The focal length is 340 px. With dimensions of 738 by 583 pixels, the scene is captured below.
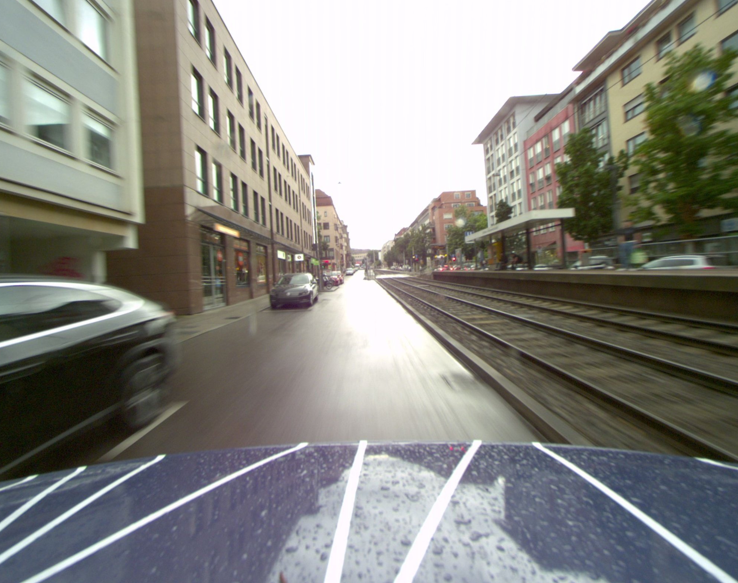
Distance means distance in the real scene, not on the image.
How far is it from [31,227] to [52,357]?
6082mm

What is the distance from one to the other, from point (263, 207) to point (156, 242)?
1127 cm

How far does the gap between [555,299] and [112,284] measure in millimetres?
17323

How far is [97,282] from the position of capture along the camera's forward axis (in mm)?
9378

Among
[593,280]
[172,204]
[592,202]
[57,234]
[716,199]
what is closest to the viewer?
[57,234]

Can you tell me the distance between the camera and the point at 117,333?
3292 mm

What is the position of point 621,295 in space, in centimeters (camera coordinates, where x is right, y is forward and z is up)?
(829, 1123, -10)

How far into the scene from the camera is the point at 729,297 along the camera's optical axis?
25.9ft

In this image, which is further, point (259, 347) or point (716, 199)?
point (716, 199)

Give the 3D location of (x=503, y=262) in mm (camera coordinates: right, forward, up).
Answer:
(9181, 23123, 2021)

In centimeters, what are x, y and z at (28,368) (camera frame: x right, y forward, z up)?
(-239, 236, -54)

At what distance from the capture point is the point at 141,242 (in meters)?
12.3

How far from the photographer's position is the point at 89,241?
912cm

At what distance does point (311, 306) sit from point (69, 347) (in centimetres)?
1199

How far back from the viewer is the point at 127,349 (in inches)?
130

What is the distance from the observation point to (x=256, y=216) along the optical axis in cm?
2139

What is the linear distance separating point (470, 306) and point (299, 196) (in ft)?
92.2

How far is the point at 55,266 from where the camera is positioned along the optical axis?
9179mm

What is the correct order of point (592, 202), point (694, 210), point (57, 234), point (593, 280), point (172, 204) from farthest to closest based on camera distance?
point (592, 202), point (694, 210), point (172, 204), point (593, 280), point (57, 234)

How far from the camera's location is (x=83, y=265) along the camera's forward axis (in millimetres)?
9191

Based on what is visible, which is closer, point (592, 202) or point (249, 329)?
point (249, 329)

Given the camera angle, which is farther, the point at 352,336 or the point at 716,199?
the point at 716,199

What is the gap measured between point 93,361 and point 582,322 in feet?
31.7
